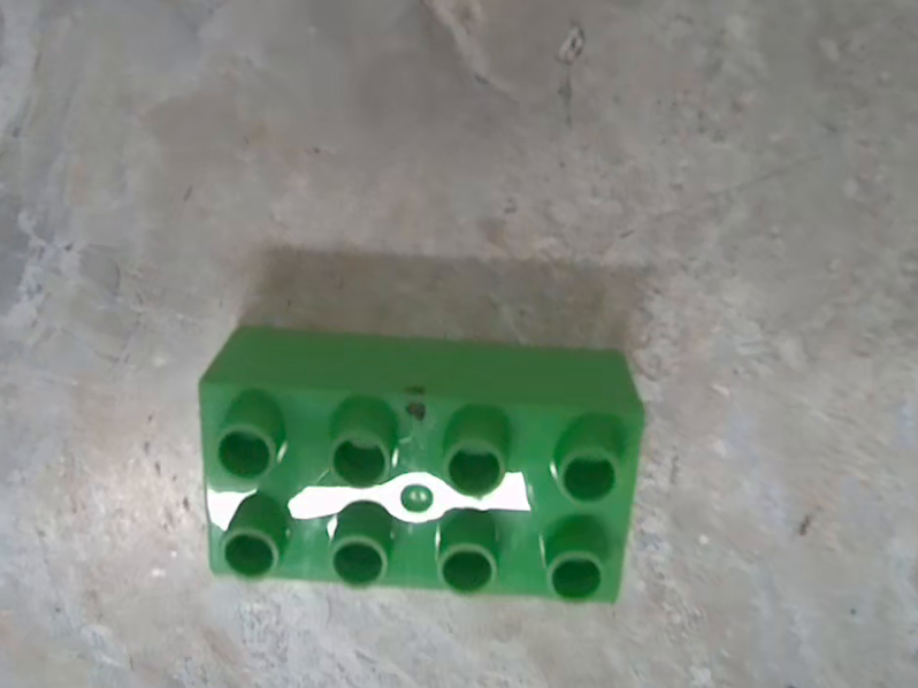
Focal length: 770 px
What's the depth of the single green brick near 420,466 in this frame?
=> ~11 cm
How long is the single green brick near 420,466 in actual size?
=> ~6 cm
